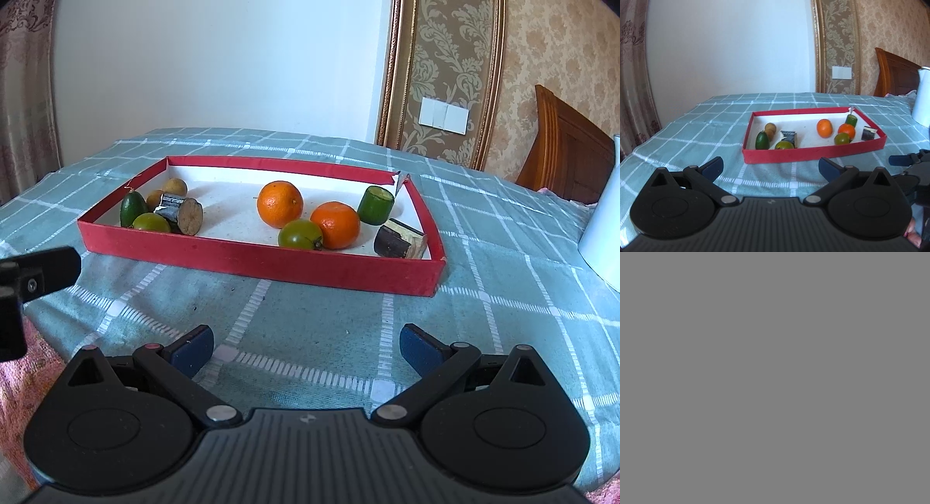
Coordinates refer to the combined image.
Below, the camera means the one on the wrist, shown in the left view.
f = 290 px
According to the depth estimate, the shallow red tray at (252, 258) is 198 millimetres from the camera.
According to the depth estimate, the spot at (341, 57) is 735 millimetres from the camera.
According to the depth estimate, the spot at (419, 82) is 702 millimetres from the camera.
